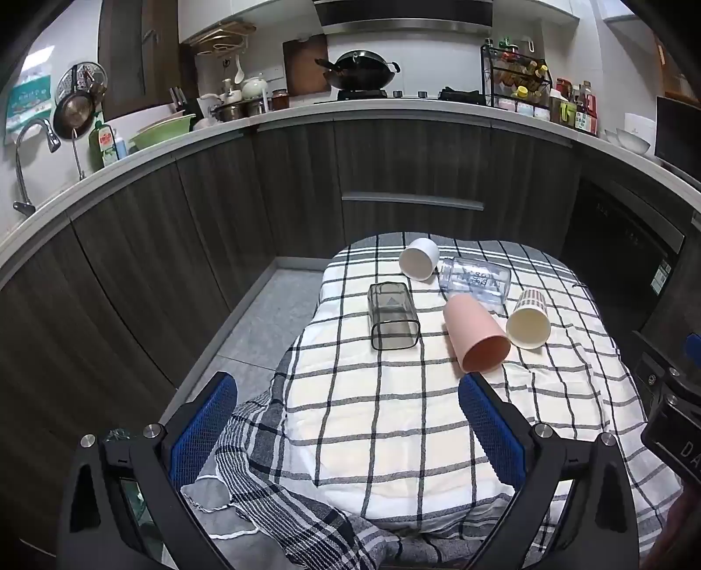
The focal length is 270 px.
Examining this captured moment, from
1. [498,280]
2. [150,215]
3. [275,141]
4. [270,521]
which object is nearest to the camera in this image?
[270,521]

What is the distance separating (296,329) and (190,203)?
65.0cm

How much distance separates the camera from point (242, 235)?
107.4 centimetres

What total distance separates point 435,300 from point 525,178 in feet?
2.607

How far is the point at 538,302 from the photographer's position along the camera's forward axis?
33.7 cm

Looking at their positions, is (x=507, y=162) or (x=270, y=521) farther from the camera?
(x=507, y=162)

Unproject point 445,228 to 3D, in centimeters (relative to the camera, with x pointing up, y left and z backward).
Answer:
(28.9, -40.9, -105.0)

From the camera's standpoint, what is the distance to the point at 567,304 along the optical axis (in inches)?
16.00

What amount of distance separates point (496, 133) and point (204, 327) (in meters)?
1.301

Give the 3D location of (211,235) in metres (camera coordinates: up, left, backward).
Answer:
(0.228, 0.500, -0.883)

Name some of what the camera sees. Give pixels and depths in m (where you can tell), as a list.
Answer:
- white cup (418, 259): 0.473 m
- plaid paper cup (528, 317): 0.329 m
- clear printed cup (475, 278)
- smoky square cup (391, 319): 0.412 m
- pink cup (475, 335): 0.300 m
- checked cloth (394, 430): 0.283 m

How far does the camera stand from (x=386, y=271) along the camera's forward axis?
52.7 cm

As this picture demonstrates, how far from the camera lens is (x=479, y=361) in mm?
331

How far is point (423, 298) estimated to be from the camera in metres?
0.459

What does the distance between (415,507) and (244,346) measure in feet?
3.185

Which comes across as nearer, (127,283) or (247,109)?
(127,283)

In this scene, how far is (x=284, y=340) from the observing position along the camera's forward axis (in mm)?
1061

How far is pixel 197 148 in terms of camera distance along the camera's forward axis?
2.327ft
